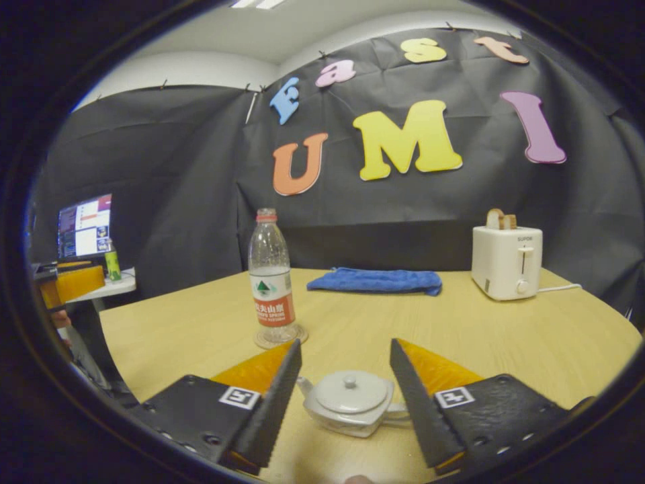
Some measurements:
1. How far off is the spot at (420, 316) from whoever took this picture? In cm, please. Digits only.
33.0
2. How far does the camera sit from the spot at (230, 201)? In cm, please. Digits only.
115.4
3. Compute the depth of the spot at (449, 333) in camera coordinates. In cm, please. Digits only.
25.3
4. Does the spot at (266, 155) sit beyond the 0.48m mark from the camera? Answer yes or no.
yes
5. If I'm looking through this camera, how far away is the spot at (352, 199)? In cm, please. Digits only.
76.1
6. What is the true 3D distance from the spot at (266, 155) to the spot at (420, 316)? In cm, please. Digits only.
112.1
